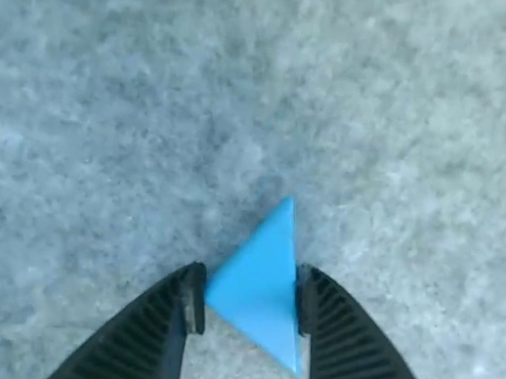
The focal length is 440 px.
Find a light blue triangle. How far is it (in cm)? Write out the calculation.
Pixel: (264, 257)
Endpoints: (207, 288), (295, 285)
Size in the image = √((295 - 207)² + (288 - 285)²) = 88 px
Real size ≈ 2.5 cm
Distance from the camera = focal length × real size / size in the image = 440 × 2.5 / 88 = 12.5 cm
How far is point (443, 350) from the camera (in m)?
0.142
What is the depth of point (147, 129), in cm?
12.3
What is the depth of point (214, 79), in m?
0.123
